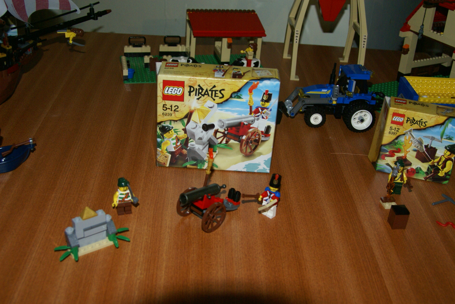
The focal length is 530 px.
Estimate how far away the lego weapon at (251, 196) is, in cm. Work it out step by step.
Edges: (241, 196), (259, 195)
Real size ≈ 2.0 cm
Apparent size = √((259 - 241)² + (196 - 195)²) = 18 px
Depth = focal length × real size / apparent size = 530 × 2.0 / 18 = 58.9 cm
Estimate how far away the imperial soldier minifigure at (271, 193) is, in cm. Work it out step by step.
Edges: (276, 173), (264, 215)
Real size ≈ 4.6 cm
Apparent size = √((276 - 264)² + (215 - 173)²) = 44 px
Depth = focal length × real size / apparent size = 530 × 4.6 / 44 = 55.4 cm
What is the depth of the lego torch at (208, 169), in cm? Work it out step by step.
Edges: (211, 147), (206, 185)
Real size ≈ 4.1 cm
Apparent size = √((211 - 206)² + (185 - 147)²) = 38 px
Depth = focal length × real size / apparent size = 530 × 4.1 / 38 = 57.2 cm
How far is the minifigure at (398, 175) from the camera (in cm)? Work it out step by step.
Edges: (403, 160), (387, 197)
Real size ≈ 4.7 cm
Apparent size = √((403 - 387)² + (197 - 160)²) = 40 px
Depth = focal length × real size / apparent size = 530 × 4.7 / 40 = 62.3 cm
